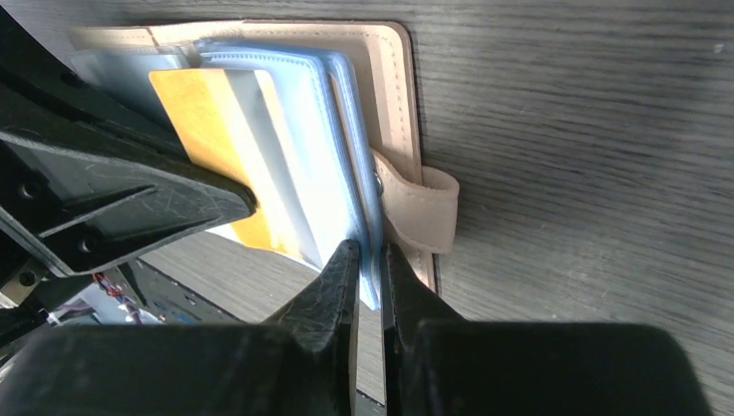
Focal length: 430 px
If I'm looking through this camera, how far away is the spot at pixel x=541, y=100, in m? Roughly 0.094m
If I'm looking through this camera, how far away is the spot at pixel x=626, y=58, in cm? Roughly 8.0cm
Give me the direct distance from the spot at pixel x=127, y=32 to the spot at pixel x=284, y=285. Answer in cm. Roughly 13.9cm
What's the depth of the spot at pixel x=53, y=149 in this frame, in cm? Roughly 14.7cm
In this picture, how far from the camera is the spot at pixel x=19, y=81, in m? Roughly 0.153m
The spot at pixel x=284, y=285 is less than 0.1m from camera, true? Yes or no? No
